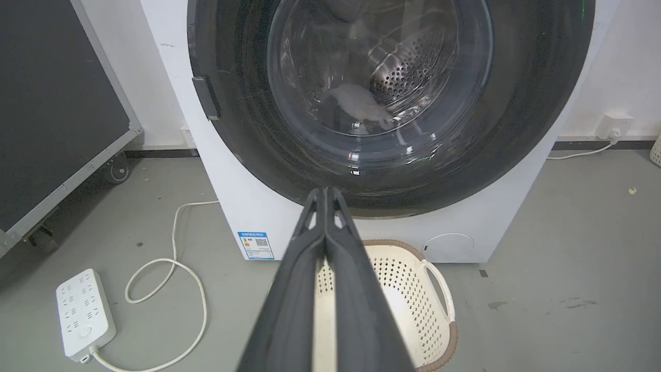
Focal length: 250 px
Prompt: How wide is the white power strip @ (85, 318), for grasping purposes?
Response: Something like 11.4 cm.

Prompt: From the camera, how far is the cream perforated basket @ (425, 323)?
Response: Maybe 47.7 cm.

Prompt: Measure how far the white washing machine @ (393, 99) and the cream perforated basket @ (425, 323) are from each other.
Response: I'd say 41.9 cm.

